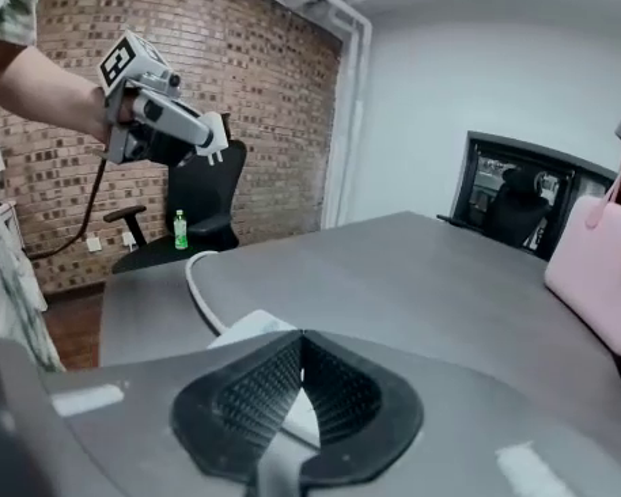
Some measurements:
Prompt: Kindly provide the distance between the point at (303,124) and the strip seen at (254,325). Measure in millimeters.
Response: approximately 1824 millimeters

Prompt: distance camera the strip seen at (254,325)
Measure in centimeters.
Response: approximately 19.5 centimeters

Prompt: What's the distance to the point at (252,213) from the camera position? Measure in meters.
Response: approximately 1.626 meters

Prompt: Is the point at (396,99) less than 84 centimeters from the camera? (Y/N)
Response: N

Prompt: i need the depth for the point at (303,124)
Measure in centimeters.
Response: approximately 160.3 centimeters

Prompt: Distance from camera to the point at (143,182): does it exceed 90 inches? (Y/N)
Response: N

